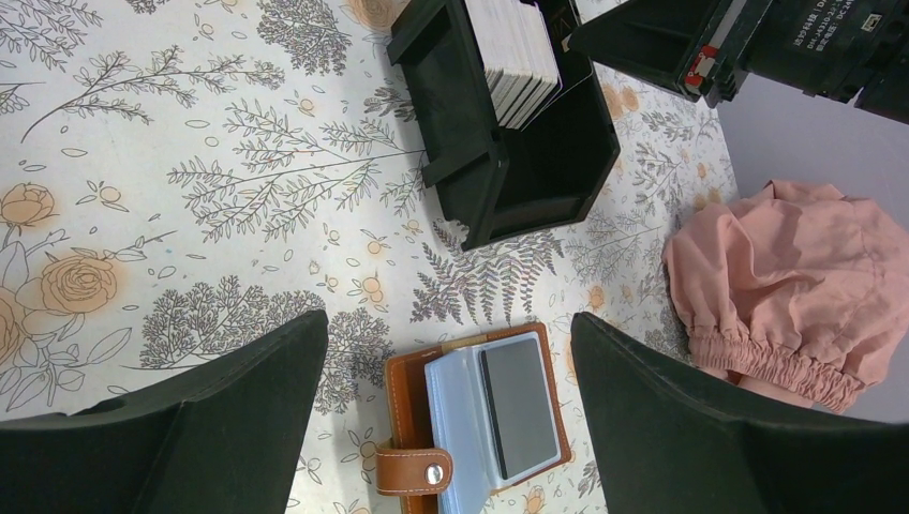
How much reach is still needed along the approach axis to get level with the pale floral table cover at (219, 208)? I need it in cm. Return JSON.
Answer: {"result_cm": 9.6}
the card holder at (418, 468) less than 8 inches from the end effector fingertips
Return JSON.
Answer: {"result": true}
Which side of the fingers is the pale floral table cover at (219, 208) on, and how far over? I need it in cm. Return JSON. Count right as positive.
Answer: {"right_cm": -12.4}
